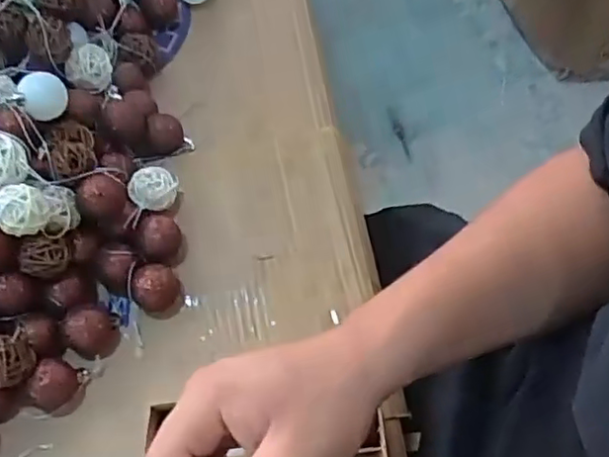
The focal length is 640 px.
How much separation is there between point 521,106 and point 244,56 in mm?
947

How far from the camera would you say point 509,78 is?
1506 mm

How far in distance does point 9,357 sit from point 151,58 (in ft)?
1.023

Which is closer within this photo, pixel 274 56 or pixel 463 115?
pixel 274 56

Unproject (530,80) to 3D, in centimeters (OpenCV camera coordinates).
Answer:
(52.5, -34.3, 148.6)

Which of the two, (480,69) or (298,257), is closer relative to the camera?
(298,257)

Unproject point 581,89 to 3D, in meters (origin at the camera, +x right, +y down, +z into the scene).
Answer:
(0.639, -0.320, 1.473)

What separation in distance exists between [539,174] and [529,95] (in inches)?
45.22

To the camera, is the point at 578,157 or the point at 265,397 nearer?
the point at 265,397

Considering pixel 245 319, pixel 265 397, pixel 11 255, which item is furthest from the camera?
pixel 245 319

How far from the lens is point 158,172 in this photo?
544 millimetres

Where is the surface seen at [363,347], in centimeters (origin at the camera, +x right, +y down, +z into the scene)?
(2.9, 5.9, 31.7)

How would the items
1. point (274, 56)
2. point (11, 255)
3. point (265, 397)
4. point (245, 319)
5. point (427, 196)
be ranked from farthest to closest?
1. point (427, 196)
2. point (274, 56)
3. point (245, 319)
4. point (11, 255)
5. point (265, 397)

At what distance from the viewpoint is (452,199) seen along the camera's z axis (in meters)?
1.403

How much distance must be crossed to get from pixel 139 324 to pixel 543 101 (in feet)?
4.055

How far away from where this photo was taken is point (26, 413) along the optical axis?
49.0 centimetres

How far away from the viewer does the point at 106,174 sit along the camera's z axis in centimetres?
50.2

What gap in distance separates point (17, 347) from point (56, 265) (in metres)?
0.065

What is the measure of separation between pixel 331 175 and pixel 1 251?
0.285 meters

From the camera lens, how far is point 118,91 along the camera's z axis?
23.52 inches

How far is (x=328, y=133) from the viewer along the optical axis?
602 millimetres

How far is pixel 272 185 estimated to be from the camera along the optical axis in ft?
1.962

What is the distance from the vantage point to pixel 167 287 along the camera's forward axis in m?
0.508
